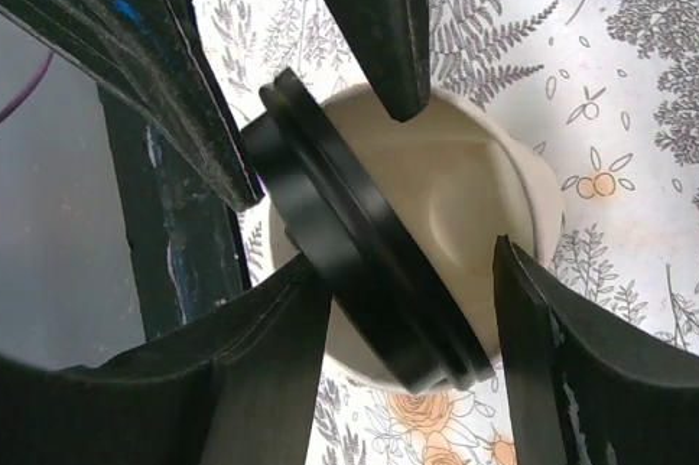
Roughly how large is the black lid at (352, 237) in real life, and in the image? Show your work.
Physical size ≈ 7.3 cm
Edge pixels: (266, 114), (457, 388)
Apparent size = √((457 − 266)² + (388 − 114)²) = 334 px
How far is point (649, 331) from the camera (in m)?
0.230
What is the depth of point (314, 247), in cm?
11.3
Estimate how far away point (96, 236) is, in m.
0.469
